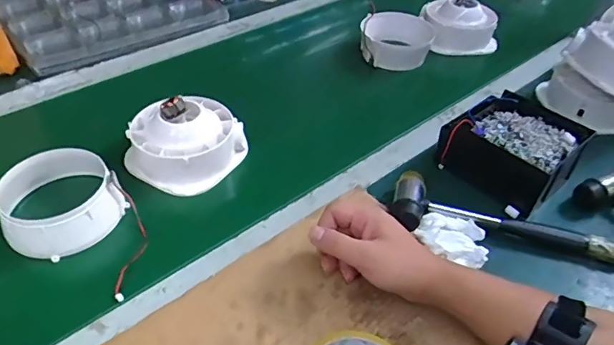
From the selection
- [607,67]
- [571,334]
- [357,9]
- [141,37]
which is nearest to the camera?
[571,334]

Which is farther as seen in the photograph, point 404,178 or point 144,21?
point 144,21

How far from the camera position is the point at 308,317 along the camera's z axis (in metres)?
0.443

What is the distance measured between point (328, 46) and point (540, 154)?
2.165 feet

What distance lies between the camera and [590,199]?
1.815 feet

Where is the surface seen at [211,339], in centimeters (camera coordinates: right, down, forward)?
(-8.6, 15.0, 41.8)

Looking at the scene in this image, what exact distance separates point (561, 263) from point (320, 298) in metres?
0.270

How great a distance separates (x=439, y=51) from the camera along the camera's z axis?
33.75 inches

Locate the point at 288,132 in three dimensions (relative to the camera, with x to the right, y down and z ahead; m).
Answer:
(-0.056, -0.117, 1.370)

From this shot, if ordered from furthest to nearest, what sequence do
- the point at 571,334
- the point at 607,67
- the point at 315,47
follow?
the point at 315,47 → the point at 607,67 → the point at 571,334

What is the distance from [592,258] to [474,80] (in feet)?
1.587

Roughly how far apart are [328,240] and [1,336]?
41.8 centimetres

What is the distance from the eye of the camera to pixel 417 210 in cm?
51.0

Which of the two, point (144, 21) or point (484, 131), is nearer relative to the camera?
point (484, 131)

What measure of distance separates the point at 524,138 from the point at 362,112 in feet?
2.436

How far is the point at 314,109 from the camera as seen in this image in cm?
131.8

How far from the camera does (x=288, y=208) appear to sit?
55.3 centimetres

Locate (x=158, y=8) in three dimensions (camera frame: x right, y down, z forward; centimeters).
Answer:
(-28.1, -31.0, 88.4)

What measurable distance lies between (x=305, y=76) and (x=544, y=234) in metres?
0.818

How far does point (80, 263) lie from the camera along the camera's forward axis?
607 mm

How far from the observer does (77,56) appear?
77.6 centimetres

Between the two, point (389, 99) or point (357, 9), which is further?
point (389, 99)

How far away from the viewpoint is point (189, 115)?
23.84 inches
